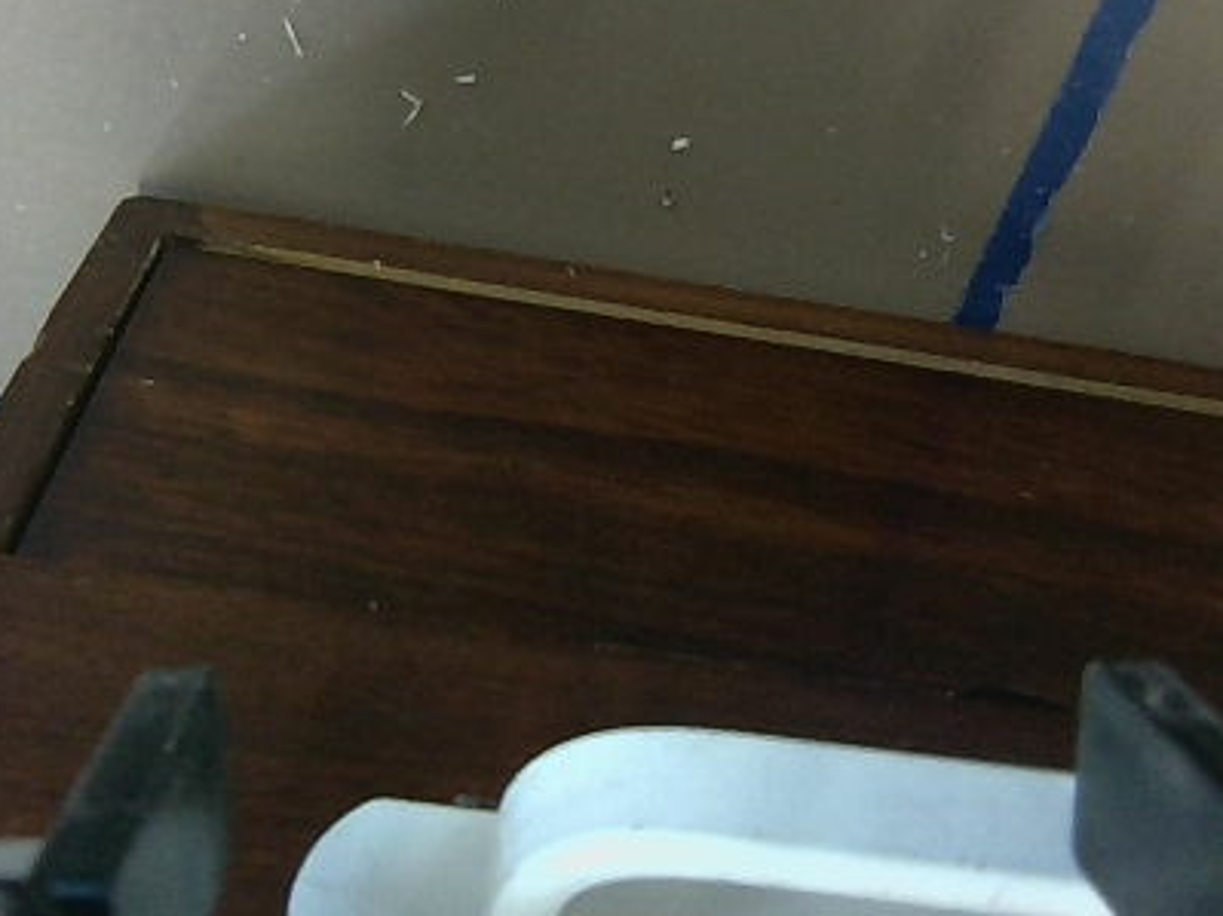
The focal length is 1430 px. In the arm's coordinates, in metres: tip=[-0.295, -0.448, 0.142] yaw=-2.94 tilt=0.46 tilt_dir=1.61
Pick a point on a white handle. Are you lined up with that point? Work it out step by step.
White handle: pixel (829, 834)
Where the gripper would land: (679, 53)
Error right in the picture: about 0.021 m
Error up in the picture: about -0.018 m
Picture right, in the arm's axes = (cos(yaw), sin(yaw)) = (cos(-2.94), sin(-2.94)) = (-0.980, -0.200)
Picture up, in the arm's axes = (-sin(yaw), cos(yaw)) = (0.200, -0.980)
Move = error right * picture right + error up * picture up = 0.021 * (-0.980, -0.200) + (-0.018) * (0.200, -0.980) = (-0.024, 0.013) m
New position = tip + move = (-0.295, -0.448) + (-0.024, 0.013) = (-0.319, -0.435) m
Distance to move = sqrt((-0.024)^2 + 0.013^2) = 0.027 m
Lined up (within 0.02 m)? 0.027 >= 0.02, so no
